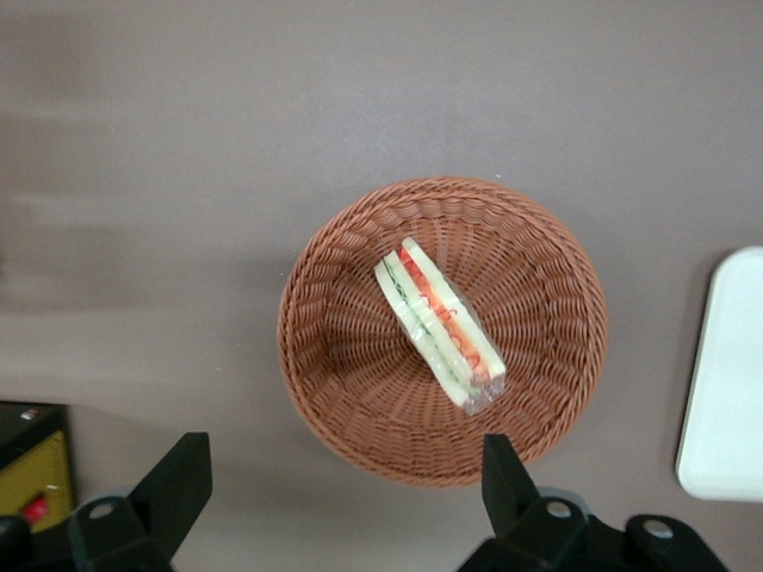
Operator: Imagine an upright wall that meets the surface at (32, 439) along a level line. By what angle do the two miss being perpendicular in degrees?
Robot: 88°
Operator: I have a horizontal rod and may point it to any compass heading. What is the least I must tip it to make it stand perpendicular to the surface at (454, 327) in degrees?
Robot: 51°
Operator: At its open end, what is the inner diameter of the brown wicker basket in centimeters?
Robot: 27.2 centimetres
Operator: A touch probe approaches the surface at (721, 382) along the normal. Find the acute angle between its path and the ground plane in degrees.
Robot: 90°
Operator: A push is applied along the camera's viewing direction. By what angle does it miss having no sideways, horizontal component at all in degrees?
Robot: 12°
